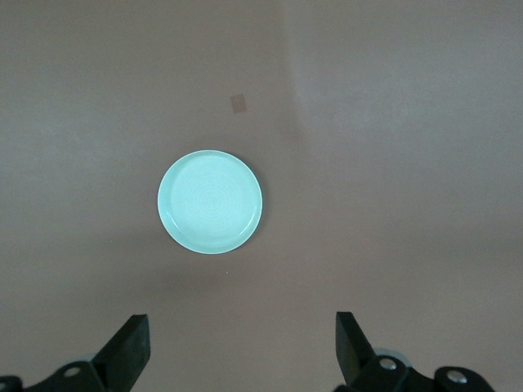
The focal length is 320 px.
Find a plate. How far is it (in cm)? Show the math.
Position in the image: (209, 192)
Opposite edges: (158, 202), (261, 202)
Span in the image = 261 - 158 = 103 px
Physical span ~ 18.5 cm
Distance = focal length * physical span / span in the image = 320 * 18.5 / 103 = 57.5 cm
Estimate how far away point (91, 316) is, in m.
0.60
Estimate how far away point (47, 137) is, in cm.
56.2
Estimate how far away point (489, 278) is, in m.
0.58
